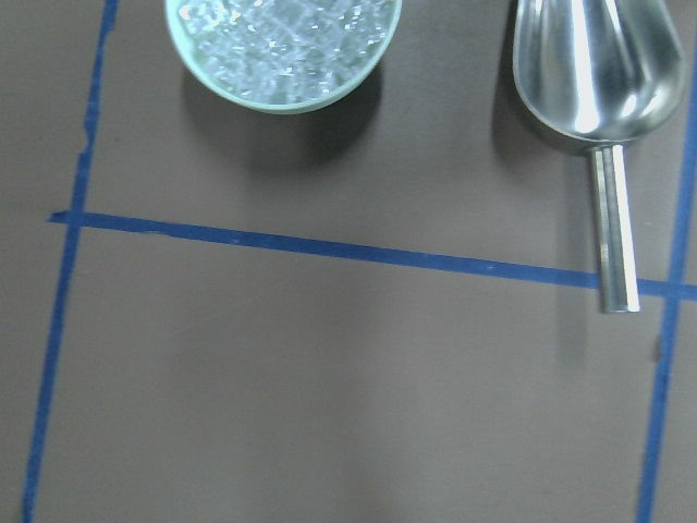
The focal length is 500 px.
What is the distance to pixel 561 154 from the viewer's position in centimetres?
33.4

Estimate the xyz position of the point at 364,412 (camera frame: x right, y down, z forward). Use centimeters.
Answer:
(1.0, 10.1, 33.3)

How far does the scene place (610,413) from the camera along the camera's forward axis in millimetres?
326

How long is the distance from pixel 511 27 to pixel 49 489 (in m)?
0.442

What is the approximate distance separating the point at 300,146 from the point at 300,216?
1.87 inches

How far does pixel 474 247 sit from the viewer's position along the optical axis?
1.096 ft

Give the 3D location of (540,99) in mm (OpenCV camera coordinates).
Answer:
(115, -96, 303)

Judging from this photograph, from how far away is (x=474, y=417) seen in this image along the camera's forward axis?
33.0cm

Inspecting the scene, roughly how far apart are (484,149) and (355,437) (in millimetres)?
209

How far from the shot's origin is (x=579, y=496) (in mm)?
325

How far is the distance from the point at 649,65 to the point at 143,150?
323 millimetres

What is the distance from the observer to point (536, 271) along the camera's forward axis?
332 millimetres

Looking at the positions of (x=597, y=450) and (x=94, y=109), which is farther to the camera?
(x=94, y=109)

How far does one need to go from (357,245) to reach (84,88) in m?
0.220

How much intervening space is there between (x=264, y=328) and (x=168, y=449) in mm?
104

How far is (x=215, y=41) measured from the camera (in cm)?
31.1

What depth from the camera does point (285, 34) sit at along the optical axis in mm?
318

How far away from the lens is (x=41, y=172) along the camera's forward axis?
0.349 meters

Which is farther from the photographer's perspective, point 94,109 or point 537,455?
point 94,109

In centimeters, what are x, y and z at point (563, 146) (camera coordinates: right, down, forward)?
(12.7, -6.7, 29.8)
